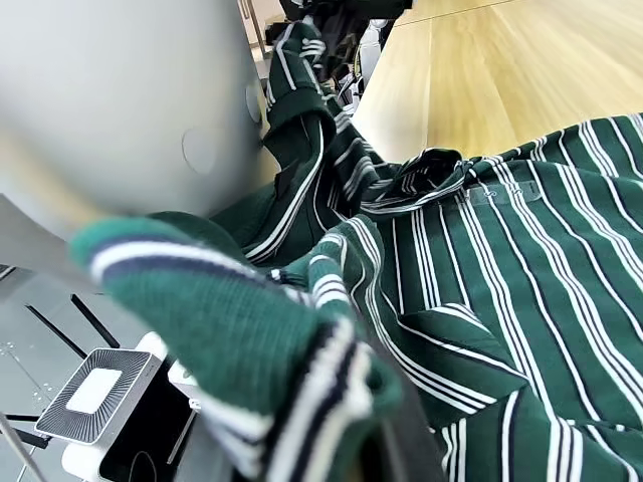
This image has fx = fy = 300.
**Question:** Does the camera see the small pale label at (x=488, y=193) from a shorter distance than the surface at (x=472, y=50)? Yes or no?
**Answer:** Yes.

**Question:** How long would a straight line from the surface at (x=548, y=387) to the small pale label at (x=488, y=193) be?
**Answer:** 14.4 cm.

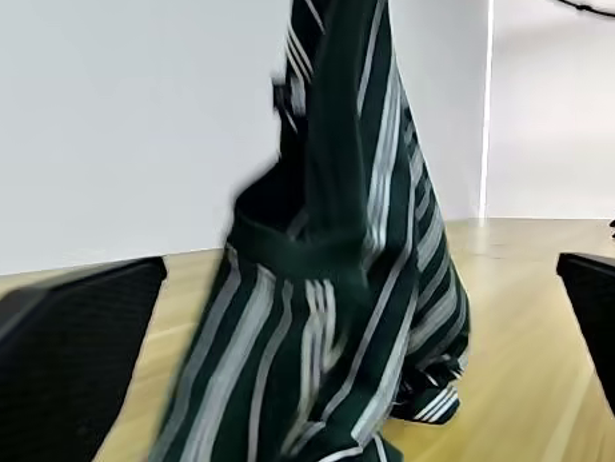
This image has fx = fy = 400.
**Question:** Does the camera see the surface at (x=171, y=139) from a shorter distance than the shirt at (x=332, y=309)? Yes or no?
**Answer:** No.

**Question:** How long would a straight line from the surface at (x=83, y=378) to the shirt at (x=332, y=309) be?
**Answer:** 6.7 cm.

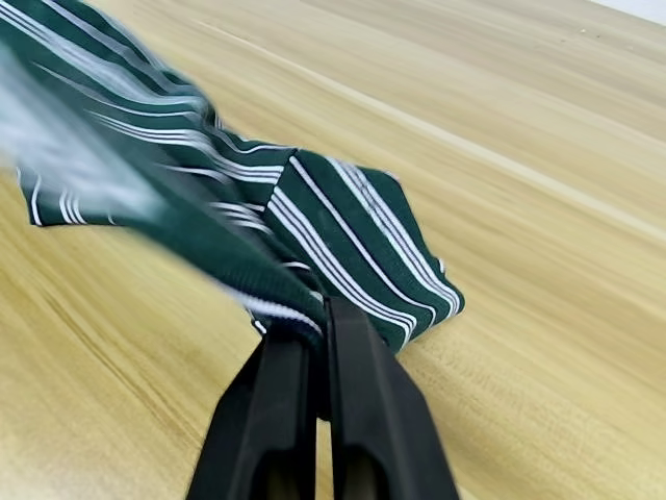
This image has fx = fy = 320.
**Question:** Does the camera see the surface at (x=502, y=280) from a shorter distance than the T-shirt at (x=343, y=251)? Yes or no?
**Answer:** No.

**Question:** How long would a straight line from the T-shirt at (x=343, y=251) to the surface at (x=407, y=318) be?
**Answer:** 4.1 cm.

